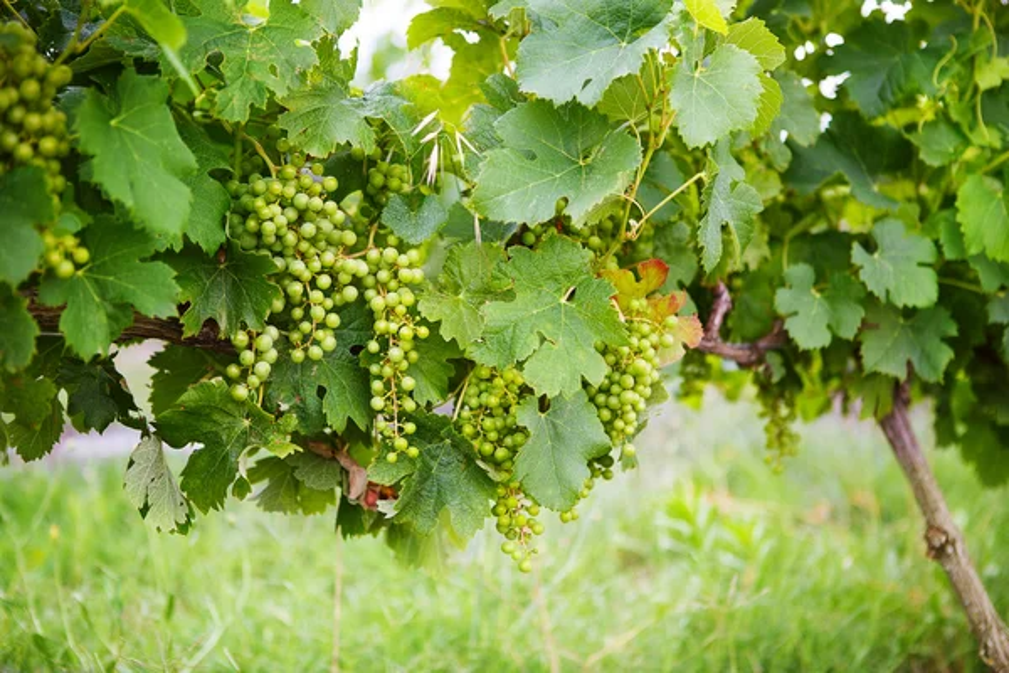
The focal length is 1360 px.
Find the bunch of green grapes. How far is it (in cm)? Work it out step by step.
Location: (328, 285)
Endpoints: (271, 177), (412, 456)
Span in pixels = sqrt((412 - 271)^2 + (456 - 177)^2) = 313 px
True span ≈ 22.4 cm
Distance from the camera = focal length * true span / span in pixels = 1360 * 22.4 / 313 = 97.3 cm
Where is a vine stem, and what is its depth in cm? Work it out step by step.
Location: (673, 196)
Endpoints: (638, 224), (705, 172)
Span in pixels = sqrt((705 - 638)^2 + (224 - 172)^2) = 85 px
True span ≈ 6.4 cm
Distance from the camera = focal length * true span / span in pixels = 1360 * 6.4 / 85 = 102.4 cm
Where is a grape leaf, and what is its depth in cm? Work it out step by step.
Location: (138, 152)
Endpoints: (116, 81), (175, 241)
Span in pixels = sqrt((175 - 116)^2 + (241 - 81)^2) = 171 px
True span ≈ 10.8 cm
Distance from the camera = focal length * true span / span in pixels = 1360 * 10.8 / 171 = 85.9 cm
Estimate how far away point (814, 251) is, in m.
1.312
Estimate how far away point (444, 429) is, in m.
1.001
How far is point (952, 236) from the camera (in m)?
1.250
